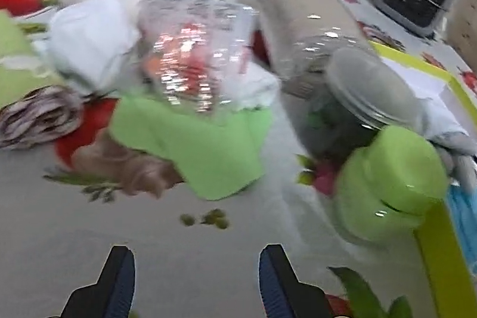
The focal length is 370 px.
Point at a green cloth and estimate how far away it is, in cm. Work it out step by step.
Location: (195, 140)
Endpoints: (115, 139), (260, 156)
Size in the image = √((260 - 115)² + (156 - 139)²) = 146 px
Real size ≈ 8.6 cm
Depth = focal length × real size / size in the image = 370 × 8.6 / 146 = 21.8 cm
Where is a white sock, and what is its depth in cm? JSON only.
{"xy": [90, 39], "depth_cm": 20.0}
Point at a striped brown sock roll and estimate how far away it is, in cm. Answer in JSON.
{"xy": [37, 116], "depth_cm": 17.6}
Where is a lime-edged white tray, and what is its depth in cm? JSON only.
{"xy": [442, 259], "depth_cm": 18.8}
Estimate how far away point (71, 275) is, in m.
0.155
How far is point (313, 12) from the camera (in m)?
0.250
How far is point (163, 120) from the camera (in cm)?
22.3
